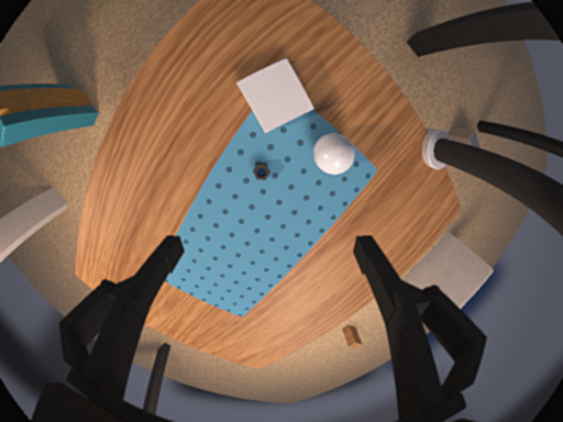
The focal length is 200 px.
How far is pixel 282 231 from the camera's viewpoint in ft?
1.31

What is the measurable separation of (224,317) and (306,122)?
518mm

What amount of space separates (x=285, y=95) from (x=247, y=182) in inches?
6.38

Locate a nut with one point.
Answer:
(264,176)

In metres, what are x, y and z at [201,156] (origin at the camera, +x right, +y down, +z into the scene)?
(-0.137, -0.094, 0.324)

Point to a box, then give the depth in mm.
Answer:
(275, 95), 268 mm

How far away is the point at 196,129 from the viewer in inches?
11.92

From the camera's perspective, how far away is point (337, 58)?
0.894 ft

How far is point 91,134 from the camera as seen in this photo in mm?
965

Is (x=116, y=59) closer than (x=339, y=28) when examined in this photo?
No

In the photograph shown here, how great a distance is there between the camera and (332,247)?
0.43 m

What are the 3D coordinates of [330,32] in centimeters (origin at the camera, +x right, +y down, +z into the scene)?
(8.5, -31.0, 24.9)

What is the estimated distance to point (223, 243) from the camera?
1.305 feet

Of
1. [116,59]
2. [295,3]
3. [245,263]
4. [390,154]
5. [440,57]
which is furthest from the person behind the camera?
[440,57]

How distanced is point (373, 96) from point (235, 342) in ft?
2.50

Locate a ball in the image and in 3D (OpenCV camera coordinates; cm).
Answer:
(333, 153), at (7.6, -8.4, 28.0)

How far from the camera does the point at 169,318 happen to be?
19.36 inches

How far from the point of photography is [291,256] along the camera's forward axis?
1.403ft

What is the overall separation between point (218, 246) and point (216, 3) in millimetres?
473

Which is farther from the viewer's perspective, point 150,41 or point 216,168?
point 150,41
